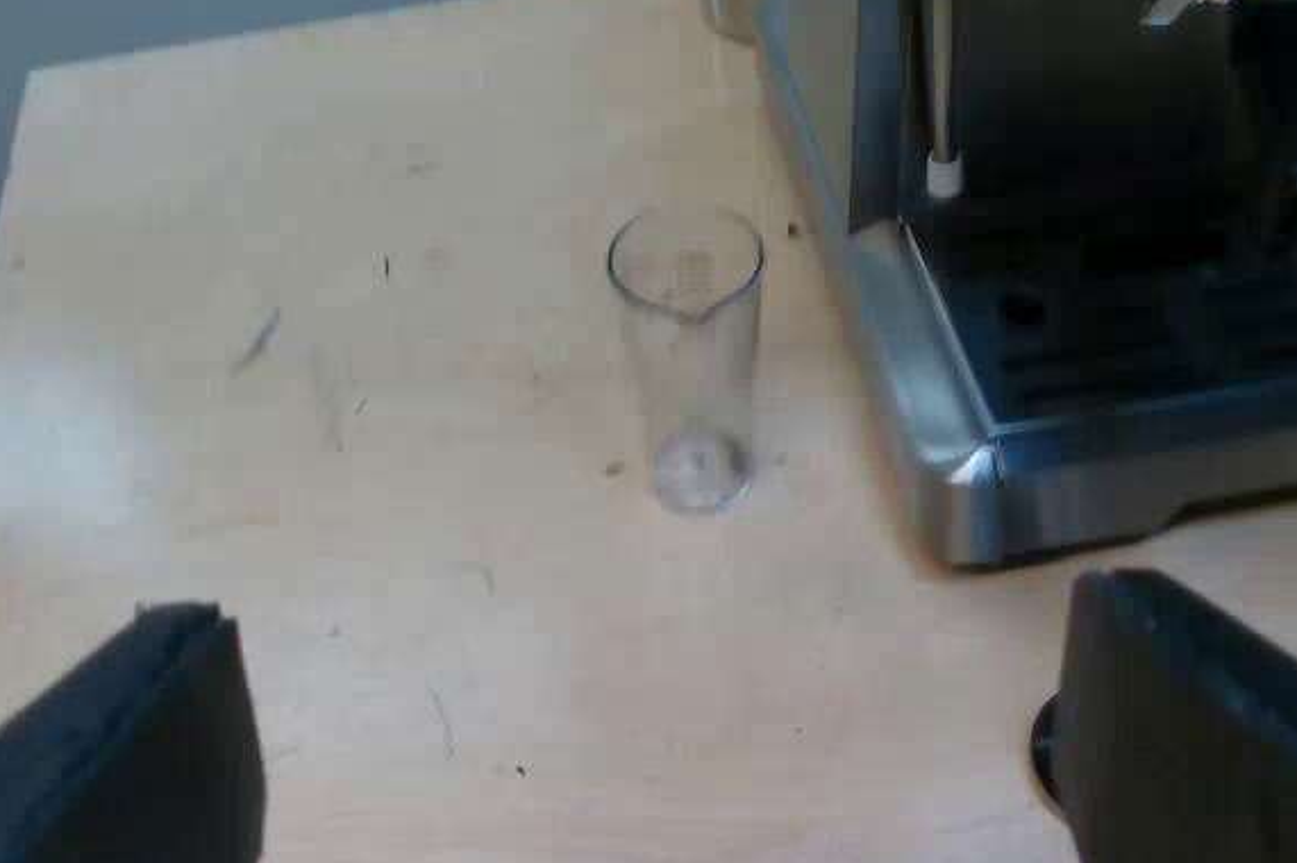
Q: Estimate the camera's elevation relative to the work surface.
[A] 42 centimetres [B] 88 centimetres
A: [A] 42 centimetres
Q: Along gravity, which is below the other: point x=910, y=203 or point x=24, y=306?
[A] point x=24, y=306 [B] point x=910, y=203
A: [A] point x=24, y=306
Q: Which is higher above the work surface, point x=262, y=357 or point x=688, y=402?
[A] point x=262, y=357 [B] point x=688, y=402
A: [B] point x=688, y=402
